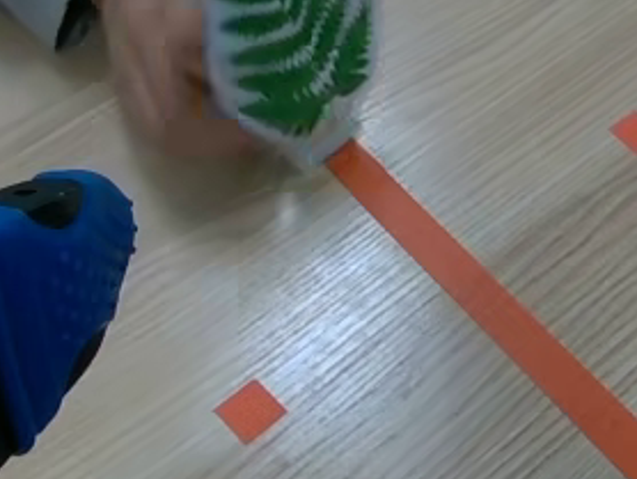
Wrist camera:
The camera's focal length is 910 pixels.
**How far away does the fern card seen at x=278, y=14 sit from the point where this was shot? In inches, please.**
I'd say 13.2 inches.

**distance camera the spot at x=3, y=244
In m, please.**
0.092 meters, roughly.

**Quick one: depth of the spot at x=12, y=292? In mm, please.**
Roughly 95 millimeters from the viewpoint.

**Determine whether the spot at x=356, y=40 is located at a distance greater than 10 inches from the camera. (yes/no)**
Yes

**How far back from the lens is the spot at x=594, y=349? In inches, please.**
That's 14.0 inches.

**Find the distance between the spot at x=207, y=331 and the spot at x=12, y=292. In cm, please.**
About 28.1 centimeters, straight-line.

